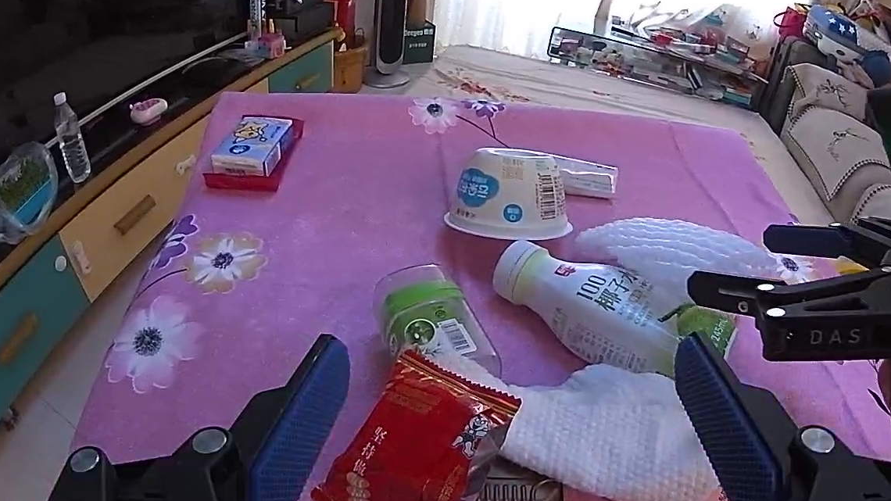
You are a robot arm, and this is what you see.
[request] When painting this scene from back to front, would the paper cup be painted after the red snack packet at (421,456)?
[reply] No
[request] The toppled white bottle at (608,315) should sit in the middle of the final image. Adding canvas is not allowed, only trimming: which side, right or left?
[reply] Left
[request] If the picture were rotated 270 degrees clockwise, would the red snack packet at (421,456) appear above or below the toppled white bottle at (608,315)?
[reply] Below
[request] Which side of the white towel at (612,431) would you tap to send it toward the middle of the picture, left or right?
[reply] Right
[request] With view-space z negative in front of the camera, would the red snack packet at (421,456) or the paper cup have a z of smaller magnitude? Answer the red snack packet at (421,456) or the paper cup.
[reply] The red snack packet
